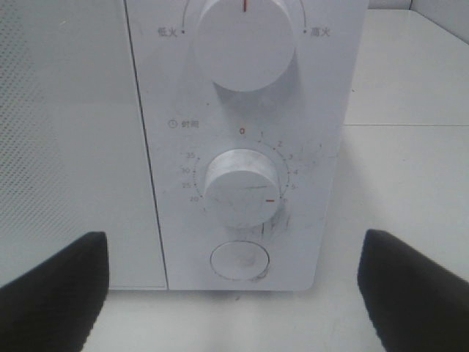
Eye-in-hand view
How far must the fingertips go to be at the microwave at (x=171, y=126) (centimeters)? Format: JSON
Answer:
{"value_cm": 7.7}
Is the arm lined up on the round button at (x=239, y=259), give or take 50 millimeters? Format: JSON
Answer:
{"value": false}
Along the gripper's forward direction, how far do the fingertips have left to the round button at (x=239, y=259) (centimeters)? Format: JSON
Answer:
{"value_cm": 8.6}
